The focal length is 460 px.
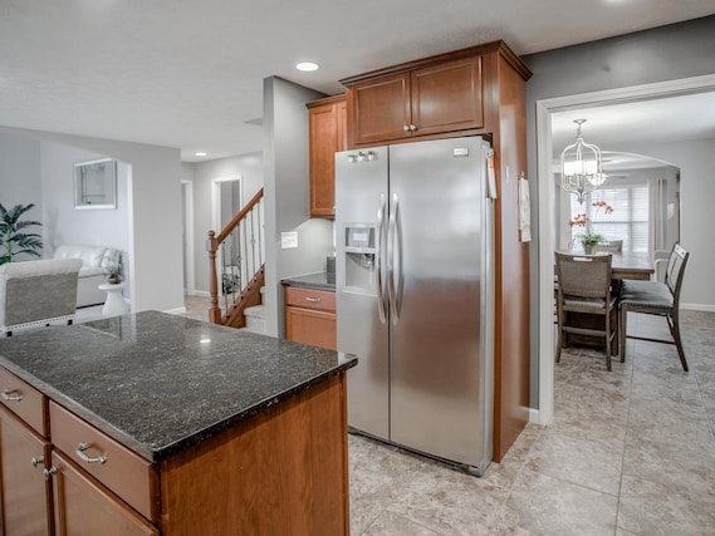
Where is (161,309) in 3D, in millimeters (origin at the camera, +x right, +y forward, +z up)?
(-2757, 6469, -583)

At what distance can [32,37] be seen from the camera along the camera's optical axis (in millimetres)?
2599

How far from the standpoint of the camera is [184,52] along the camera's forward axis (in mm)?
2806

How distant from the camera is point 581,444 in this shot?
2.68m

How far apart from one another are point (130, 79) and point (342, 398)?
308 centimetres

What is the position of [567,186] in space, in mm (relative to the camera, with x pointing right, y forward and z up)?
(2694, 5830, 1048)

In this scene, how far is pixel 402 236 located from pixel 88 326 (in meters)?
1.57

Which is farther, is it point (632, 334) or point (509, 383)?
point (632, 334)

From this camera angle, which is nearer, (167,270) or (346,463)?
(346,463)

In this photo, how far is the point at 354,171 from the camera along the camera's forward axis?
275cm

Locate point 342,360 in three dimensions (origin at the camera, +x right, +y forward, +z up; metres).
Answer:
(-0.05, 1.47, -0.30)

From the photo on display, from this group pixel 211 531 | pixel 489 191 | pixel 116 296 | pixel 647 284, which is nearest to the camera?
pixel 211 531

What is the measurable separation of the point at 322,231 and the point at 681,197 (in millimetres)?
5586

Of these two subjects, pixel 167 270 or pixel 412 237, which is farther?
pixel 167 270

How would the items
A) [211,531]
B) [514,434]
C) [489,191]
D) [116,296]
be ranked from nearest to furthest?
[211,531] → [489,191] → [514,434] → [116,296]

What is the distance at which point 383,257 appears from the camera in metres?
2.56

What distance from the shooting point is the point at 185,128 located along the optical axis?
5.15 metres

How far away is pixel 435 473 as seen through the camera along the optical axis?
95.5 inches

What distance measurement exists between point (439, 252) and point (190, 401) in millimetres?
1578

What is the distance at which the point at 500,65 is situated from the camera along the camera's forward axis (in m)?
2.41

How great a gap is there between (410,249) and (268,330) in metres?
1.46

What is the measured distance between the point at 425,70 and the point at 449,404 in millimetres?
1874

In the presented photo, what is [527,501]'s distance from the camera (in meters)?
2.16
